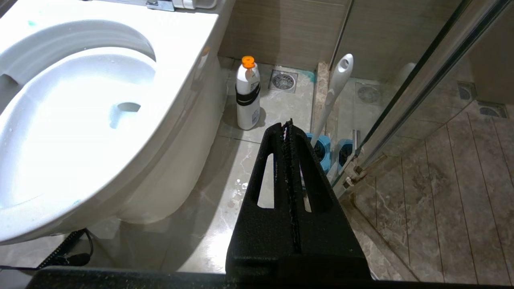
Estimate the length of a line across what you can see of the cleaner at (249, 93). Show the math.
Actual size ≈ 6.9 cm
Endpoints: (235, 93), (260, 93)
Size in the image = 260 − 235 = 25 px
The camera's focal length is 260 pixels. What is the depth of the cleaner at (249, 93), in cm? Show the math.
Depth = focal length × actual size / size in the image = 260 × 6.9 / 25 = 71.8 cm
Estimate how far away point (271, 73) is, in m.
0.977
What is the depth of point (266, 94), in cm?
92.8
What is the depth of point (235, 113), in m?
0.884
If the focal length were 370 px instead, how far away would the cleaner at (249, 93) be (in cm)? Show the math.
Depth = focal length × actual size / size in the image = 370 × 6.9 / 25 = 102.1 cm
